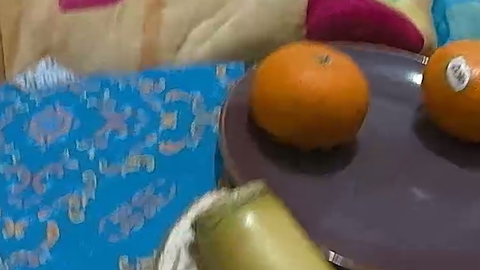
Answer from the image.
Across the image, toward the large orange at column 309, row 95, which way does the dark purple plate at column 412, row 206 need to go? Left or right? left
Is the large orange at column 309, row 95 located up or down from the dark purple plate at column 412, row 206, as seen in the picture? up
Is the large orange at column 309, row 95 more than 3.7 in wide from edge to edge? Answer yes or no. no
